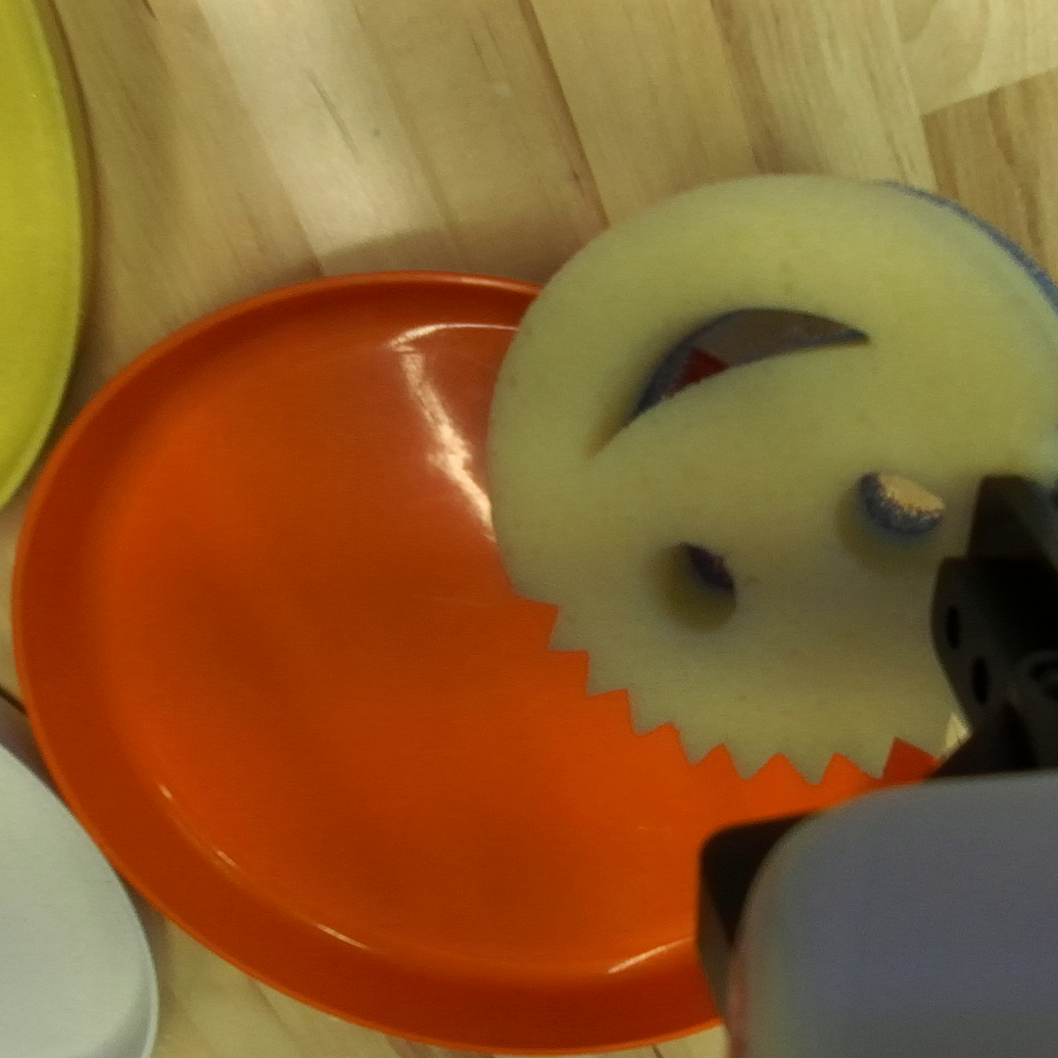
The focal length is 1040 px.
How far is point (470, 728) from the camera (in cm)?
30.7
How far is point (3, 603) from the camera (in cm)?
30.9
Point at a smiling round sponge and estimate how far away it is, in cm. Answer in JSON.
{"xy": [735, 523], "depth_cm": 16.5}
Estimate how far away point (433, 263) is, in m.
0.249
